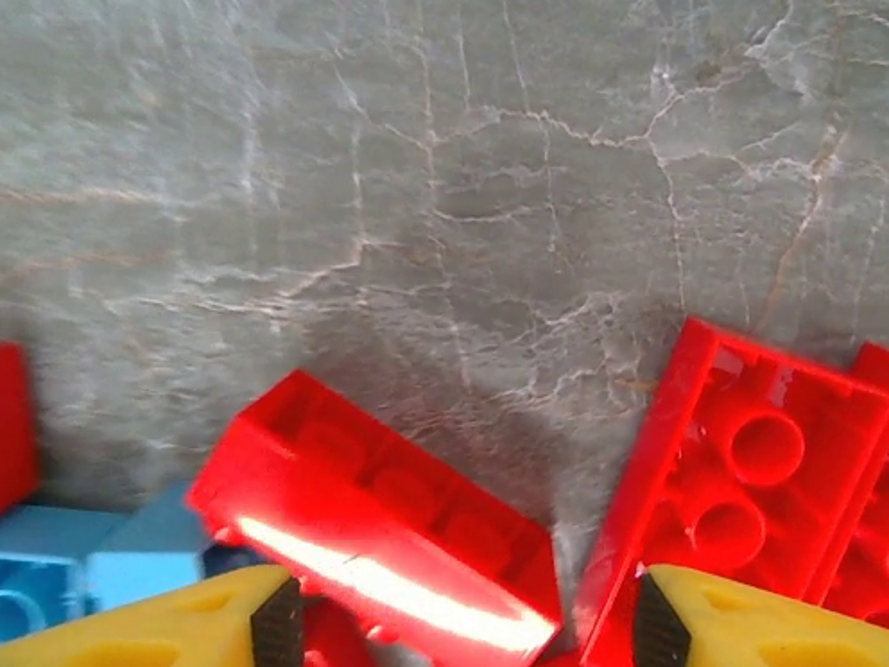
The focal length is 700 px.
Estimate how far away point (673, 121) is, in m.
0.129
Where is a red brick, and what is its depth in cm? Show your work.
Location: (388, 528)
Endpoints: (226, 433), (548, 643)
Size in the image = √((548 − 226)² + (643 − 433)²) = 384 px
True size ≈ 6.3 cm
Distance from the camera = focal length × true size / size in the image = 700 × 6.3 / 384 = 11.5 cm
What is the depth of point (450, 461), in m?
0.144
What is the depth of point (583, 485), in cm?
14.3
